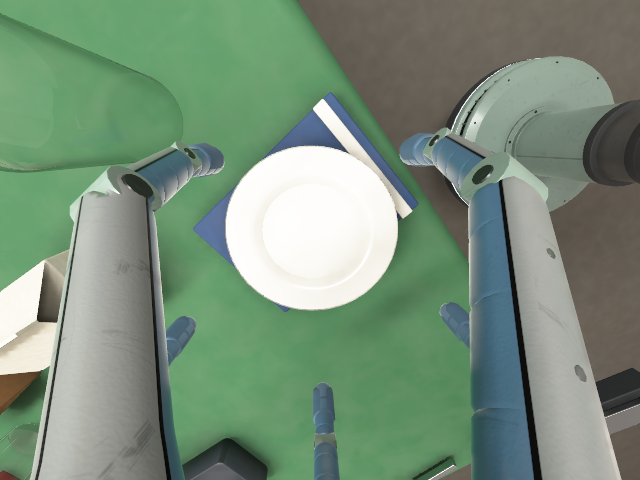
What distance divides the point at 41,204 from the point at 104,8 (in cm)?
19.0

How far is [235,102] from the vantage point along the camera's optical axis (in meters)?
0.245

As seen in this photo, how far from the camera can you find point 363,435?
0.388 metres

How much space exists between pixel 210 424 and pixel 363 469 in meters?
0.238

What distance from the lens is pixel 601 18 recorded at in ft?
2.915

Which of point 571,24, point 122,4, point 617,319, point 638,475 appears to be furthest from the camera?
point 638,475

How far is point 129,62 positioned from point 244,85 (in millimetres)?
98

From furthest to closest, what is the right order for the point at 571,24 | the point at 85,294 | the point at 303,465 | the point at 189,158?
the point at 571,24
the point at 303,465
the point at 189,158
the point at 85,294

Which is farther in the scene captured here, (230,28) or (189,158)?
(230,28)

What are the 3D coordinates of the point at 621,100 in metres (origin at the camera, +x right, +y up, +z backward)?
(1.075, 0.497, -0.970)

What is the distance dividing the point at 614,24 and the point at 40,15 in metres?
1.469

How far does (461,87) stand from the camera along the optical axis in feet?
3.099

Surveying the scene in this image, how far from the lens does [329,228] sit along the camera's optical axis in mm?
260

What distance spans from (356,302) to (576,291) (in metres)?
1.445

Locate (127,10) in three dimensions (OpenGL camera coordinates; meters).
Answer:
(-0.156, 0.186, -0.221)

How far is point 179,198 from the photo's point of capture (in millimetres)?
272

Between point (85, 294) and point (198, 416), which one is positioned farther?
point (198, 416)

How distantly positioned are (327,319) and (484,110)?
733 mm

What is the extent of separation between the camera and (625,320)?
128.4cm

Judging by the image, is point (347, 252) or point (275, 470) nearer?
point (347, 252)

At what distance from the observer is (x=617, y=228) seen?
3.708 feet

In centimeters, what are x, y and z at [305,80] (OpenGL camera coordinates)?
(-1.3, 14.1, -24.0)

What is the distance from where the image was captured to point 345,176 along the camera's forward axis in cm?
23.6
